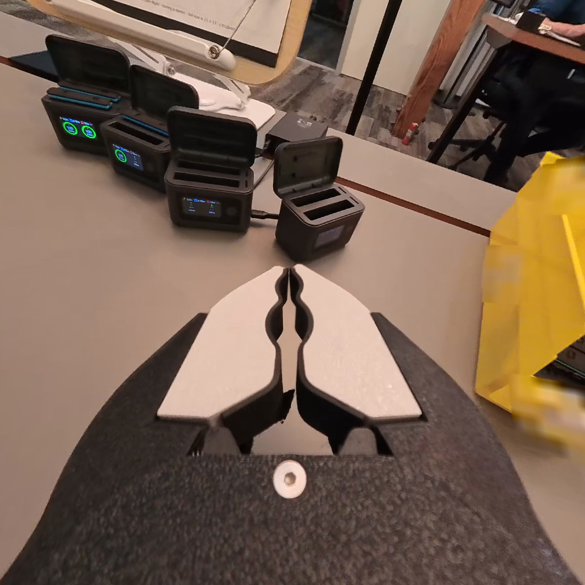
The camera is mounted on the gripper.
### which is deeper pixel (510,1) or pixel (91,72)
I think pixel (510,1).

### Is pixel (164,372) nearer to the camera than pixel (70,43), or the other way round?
Pixel (164,372), by the look of it.

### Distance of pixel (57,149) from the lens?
That's 30.0 centimetres.

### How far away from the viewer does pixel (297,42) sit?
The depth is 27.8 centimetres.

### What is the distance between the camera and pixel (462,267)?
Depth: 31.8 centimetres.

